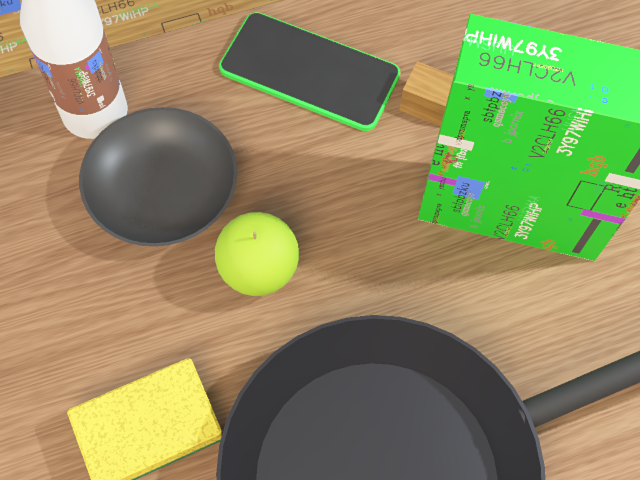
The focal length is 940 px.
Q1. Give the depth of the phone seen at (x=310, y=71) relative to the camera. Give it in cm. Roughly is fine. Return JSON.
A1. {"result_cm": 87}

Q2. Say the depth of the block seen at (x=426, y=93). Give it in cm. Roughly is fine. Return JSON.
A2. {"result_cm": 83}

Q3. Which is nearer in depth, the box seen at (x=538, y=139) or the surface at (x=230, y=148)? Return JSON.
A3. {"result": "box seen at (x=538, y=139)"}

Q4. Checking: how far is the bowl seen at (x=158, y=176) from my camera right now? Give it in cm. Roughly is fine. Return JSON.
A4. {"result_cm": 83}

Q5. Distance of the surface at (x=634, y=451) from the lens? Give it in cm. Roughly is fine. Return JSON.
A5. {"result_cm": 74}

